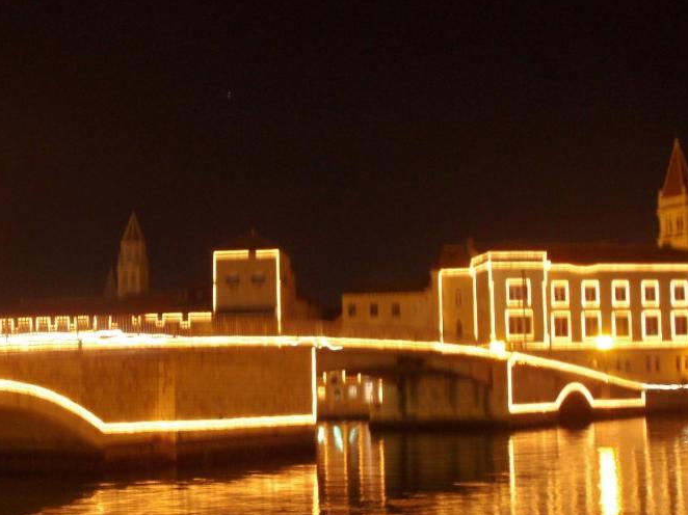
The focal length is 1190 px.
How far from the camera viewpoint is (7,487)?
115 ft

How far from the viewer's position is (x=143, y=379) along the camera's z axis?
4002 centimetres

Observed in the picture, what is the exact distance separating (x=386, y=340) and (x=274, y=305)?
24821 mm

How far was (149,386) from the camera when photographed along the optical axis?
132 feet

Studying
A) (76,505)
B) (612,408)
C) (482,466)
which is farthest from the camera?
(612,408)

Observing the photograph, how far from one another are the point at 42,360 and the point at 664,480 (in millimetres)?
18757

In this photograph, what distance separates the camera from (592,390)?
2792 inches

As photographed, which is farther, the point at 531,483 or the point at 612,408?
the point at 612,408

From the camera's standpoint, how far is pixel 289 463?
44.1 meters

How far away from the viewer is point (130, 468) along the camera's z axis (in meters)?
38.9

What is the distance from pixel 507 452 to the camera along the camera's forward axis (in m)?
48.9

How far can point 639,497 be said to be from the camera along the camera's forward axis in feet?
102

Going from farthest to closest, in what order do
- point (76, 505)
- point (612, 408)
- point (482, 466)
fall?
point (612, 408) → point (482, 466) → point (76, 505)

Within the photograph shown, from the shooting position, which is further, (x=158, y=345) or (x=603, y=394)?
(x=603, y=394)

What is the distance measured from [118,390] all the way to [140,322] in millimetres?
3704

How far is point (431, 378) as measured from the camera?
221ft

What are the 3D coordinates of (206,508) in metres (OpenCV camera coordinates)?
(-3.38, 6.17, 28.97)

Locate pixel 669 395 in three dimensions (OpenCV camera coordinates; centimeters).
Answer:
(2033, 863, 7553)

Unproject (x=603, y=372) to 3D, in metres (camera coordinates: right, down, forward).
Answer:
(15.43, 6.87, 71.88)

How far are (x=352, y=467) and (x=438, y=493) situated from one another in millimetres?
10106

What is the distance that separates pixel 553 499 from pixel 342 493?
5.90m

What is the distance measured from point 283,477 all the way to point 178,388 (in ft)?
17.9
